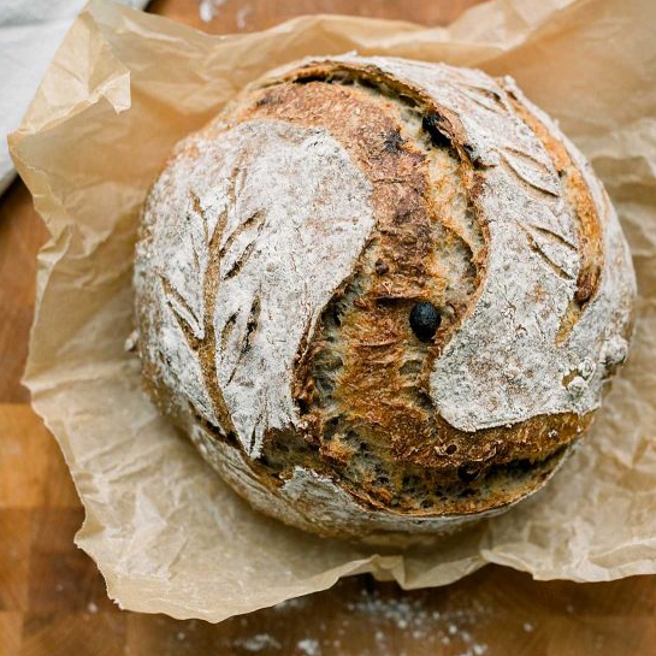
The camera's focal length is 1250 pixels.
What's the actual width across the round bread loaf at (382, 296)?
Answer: 20 centimetres
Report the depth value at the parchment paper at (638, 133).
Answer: 57 centimetres
